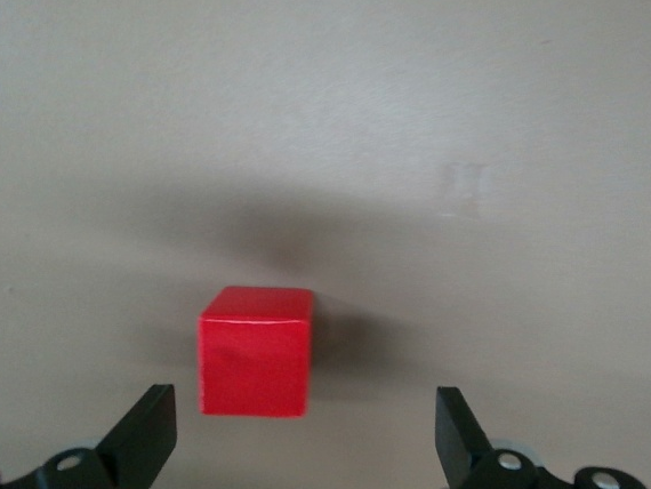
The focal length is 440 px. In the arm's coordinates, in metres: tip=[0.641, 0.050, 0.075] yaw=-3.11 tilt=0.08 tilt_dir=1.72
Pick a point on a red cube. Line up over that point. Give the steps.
Red cube: pixel (256, 350)
Where the gripper would land: (309, 371)
Gap right in the picture ≈ -0.022 m
Gap up in the picture ≈ 0.010 m
Picture right, in the arm's axes = (cos(yaw), sin(yaw)) = (cos(-3.11), sin(-3.11)) = (-1.000, -0.032)
Picture up, in the arm's axes = (-sin(yaw), cos(yaw)) = (0.032, -1.000)
Move = gap right × picture right + gap up × picture up = -0.022 × (-1.000, -0.032) + 0.010 × (0.032, -1.000) = (0.022, -0.009) m
Target = tip + move = (0.641, 0.050) + (0.022, -0.009) = (0.663, 0.041) m
Length of the move = √(0.022² + (-0.009)²) = 0.024 m
Already lined up (within 0.02 m)? 0.024 ≥ 0.02, so no
